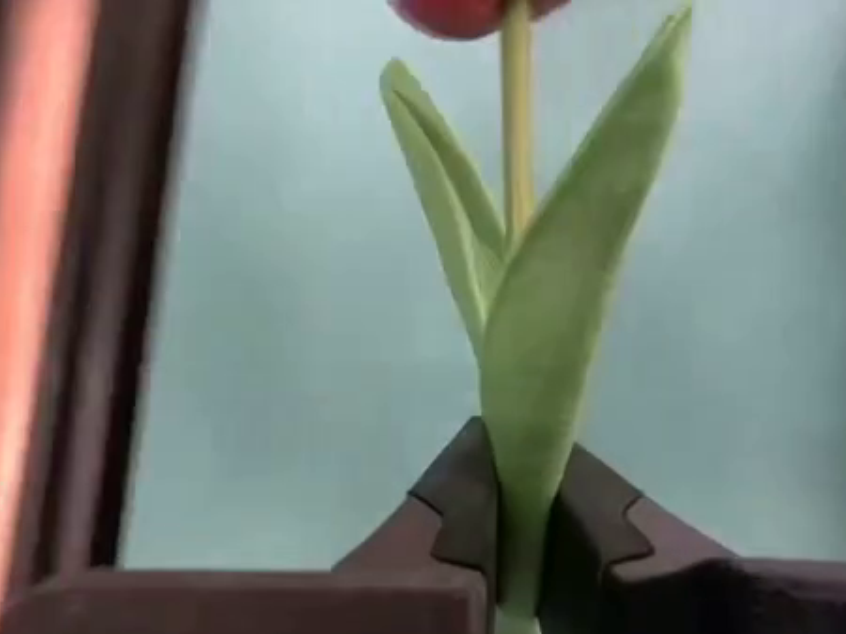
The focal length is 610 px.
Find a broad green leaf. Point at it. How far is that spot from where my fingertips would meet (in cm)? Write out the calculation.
Where the fingertips would meet: at (511, 450), depth ~ 11.0 cm
Broad green leaf: at (561, 271), depth ~ 7.7 cm
Ahead = object depth - fingertip depth = 7.7 - 11.0 = -3.3 cm
Right of the fingertips ~ 0.3 cm
Down from the fingertips ~ -2.8 cm
Distance = sqrt(ahead**2 + right**2 + down**2) = sqrt((-3.3)**2 + 0.3**2 + (-2.8)**2) = 4.3 cm
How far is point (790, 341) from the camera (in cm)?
13.2
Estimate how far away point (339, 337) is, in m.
0.136
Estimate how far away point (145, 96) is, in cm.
13.8
